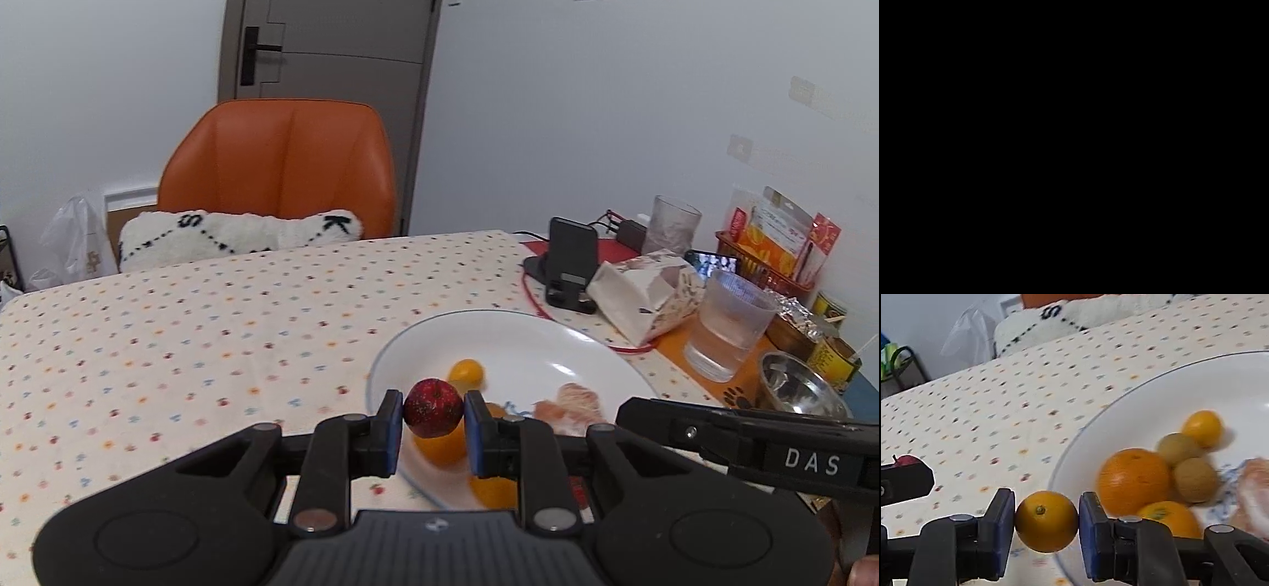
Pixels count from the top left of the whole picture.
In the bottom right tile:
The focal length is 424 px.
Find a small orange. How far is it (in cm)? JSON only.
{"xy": [1046, 519], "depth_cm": 12.6}
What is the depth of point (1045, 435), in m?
0.362
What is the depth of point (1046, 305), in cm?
87.1
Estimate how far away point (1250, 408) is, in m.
0.259
